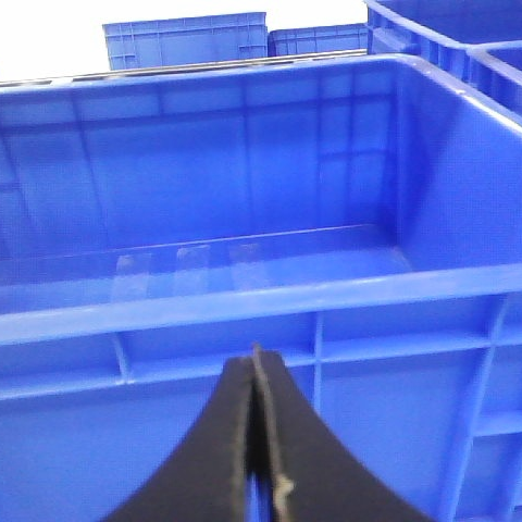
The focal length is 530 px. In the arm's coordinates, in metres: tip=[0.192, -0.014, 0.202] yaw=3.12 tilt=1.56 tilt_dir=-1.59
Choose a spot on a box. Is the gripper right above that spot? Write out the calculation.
Box: pixel (226, 299)
Where the gripper would land: (262, 452)
Error right in the image ≈ -0.009 m
Error up in the image ≈ 0.065 m
Image right, in the arm's axes = (cos(yaw), sin(yaw)) = (cos(3.12), sin(3.12)) = (-1.000, 0.022)
Image up, in the arm's axes = (-sin(yaw), cos(yaw)) = (-0.022, -1.000)
Move = error right · image right + error up · image up = -0.009 · (-1.000, 0.022) + 0.065 · (-0.022, -1.000) = (0.008, -0.065) m
New position = tip + move = (0.192, -0.014) + (0.008, -0.065) = (0.200, -0.079) m
Length of the move = √(0.008² + (-0.065)²) = 0.065 m
Lined up (within 0.02 m)? 0.065 ≥ 0.02, so no
